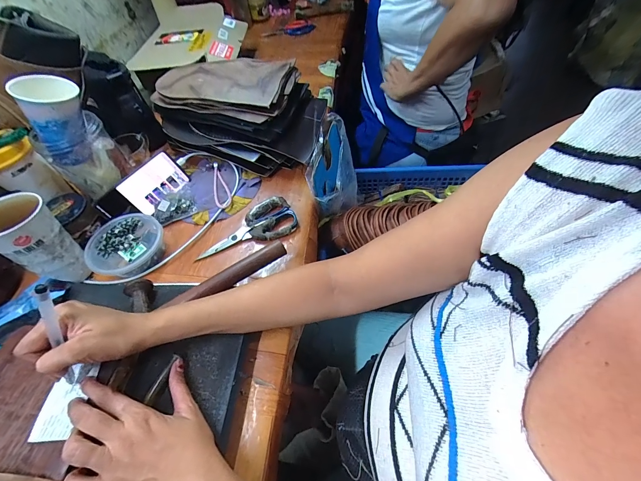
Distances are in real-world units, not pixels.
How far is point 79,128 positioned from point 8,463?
432 mm

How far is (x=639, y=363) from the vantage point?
142 millimetres

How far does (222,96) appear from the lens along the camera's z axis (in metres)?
0.545

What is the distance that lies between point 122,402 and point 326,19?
51.54 inches

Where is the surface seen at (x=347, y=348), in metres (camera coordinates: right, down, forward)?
(0.057, 0.227, 0.618)

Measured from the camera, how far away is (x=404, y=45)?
73.6 centimetres

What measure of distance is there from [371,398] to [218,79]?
2.041ft

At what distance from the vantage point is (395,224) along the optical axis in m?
0.587

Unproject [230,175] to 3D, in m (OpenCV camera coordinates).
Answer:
(-0.183, -0.132, 0.599)

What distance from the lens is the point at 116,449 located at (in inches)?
10.49

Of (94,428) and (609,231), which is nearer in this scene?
(609,231)

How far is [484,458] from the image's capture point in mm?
205

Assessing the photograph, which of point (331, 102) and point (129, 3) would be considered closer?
point (331, 102)

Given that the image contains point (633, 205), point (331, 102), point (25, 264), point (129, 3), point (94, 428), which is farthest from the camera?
point (129, 3)

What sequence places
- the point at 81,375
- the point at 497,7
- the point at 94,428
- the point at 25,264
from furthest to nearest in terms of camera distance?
the point at 497,7, the point at 25,264, the point at 81,375, the point at 94,428

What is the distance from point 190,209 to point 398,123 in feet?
1.967

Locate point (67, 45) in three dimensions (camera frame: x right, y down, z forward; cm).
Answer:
(-43.6, -33.7, 50.8)

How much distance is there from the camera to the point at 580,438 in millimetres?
161

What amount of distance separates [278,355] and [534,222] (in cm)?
32.3

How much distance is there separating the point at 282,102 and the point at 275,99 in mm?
19

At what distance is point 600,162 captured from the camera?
6.87 inches

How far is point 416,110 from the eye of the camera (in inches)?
30.58
